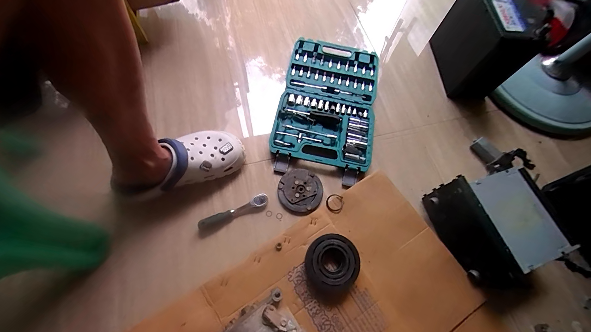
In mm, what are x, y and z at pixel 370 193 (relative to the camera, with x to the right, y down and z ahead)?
(164, 60, 548)

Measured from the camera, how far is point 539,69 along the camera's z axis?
719 mm

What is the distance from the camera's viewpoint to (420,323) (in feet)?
1.530

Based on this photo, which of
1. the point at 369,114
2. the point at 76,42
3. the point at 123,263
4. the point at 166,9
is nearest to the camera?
the point at 76,42

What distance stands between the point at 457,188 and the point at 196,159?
51.5cm

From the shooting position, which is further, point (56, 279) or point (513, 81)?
point (513, 81)

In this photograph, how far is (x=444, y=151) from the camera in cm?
64.8

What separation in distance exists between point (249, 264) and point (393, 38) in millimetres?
1941

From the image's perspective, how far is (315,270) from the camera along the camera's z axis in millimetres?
467

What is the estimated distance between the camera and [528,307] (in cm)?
50.1

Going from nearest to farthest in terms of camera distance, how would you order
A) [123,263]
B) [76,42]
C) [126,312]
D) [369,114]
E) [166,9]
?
[76,42] → [126,312] → [123,263] → [369,114] → [166,9]

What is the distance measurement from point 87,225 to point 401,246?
0.617m

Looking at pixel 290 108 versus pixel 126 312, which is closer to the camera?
pixel 126 312

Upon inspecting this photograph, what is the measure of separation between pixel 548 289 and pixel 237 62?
90.4cm

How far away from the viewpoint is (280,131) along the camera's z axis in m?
0.603

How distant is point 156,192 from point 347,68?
54.9cm

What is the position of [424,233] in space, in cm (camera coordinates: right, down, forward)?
(26.7, 14.0, 51.9)

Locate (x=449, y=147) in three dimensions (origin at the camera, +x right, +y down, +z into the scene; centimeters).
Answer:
(40.1, -4.7, 65.5)

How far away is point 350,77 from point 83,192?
0.735 m

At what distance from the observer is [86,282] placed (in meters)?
0.482

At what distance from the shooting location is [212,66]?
68.0 centimetres

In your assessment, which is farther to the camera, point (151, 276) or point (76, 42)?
point (151, 276)

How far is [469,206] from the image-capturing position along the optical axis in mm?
479
